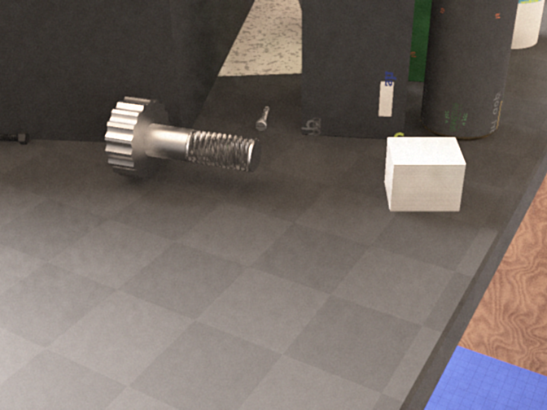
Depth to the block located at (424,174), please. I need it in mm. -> 384
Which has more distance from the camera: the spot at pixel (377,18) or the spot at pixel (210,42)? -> spot at pixel (210,42)
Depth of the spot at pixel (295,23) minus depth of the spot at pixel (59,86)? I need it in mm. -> 228
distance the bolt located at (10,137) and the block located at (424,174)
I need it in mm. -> 273
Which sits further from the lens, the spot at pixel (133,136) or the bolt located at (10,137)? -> bolt located at (10,137)
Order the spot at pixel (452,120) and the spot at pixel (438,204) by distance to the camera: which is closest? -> spot at pixel (438,204)
